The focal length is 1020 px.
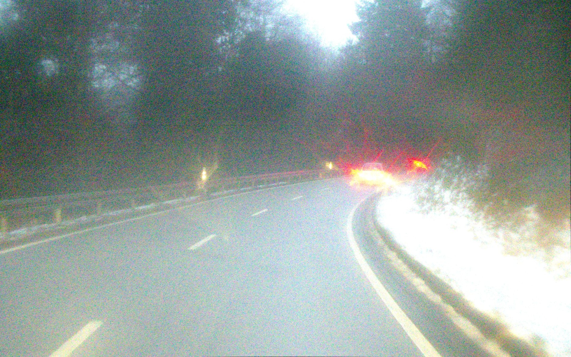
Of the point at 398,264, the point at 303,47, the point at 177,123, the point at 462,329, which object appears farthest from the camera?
the point at 303,47

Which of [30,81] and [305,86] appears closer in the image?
[30,81]

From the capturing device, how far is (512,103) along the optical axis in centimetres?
2524

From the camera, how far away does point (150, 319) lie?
382 inches

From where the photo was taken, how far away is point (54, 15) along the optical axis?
4458cm

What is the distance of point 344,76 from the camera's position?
7548 cm

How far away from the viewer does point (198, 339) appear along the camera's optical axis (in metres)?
8.71

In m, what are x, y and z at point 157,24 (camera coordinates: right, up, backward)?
(-5.81, 6.88, -46.89)

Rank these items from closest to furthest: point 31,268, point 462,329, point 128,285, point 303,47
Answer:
point 462,329 < point 128,285 < point 31,268 < point 303,47

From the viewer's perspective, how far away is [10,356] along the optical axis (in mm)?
7830

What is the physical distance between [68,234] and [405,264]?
24.5 ft

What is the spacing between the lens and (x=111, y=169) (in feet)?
148

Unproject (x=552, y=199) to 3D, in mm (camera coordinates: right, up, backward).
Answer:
(4599, -411, -17459)

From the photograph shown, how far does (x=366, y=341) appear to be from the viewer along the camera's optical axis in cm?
891

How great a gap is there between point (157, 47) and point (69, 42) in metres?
4.22

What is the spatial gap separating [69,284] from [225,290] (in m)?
1.91

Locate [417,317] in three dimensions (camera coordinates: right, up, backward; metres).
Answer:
(1.39, -1.46, -10.52)

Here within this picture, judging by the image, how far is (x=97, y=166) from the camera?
148 feet

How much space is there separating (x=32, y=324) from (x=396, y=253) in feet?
30.5

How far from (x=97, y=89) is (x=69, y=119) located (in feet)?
8.97

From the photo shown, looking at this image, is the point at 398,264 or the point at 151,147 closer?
the point at 398,264

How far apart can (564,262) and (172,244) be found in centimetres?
754

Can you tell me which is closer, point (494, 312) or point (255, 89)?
point (494, 312)
